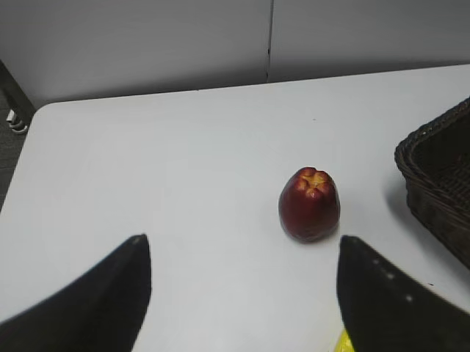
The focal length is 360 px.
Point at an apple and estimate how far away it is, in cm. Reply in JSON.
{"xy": [308, 204], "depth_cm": 38.7}
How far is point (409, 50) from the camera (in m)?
0.595
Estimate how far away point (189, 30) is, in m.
0.522
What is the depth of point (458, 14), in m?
0.549
